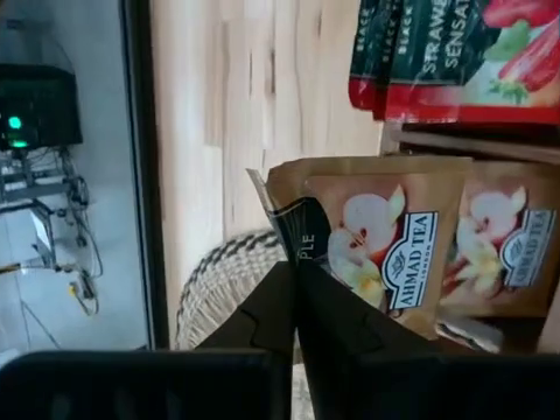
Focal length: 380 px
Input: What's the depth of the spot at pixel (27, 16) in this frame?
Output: It's roughly 254.0 cm from the lens.
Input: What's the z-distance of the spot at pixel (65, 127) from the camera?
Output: The spot at pixel (65, 127) sits about 241.9 cm away.
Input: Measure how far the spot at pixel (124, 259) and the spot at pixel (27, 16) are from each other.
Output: They're about 183.0 cm apart.
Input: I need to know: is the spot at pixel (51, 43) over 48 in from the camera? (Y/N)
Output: Y
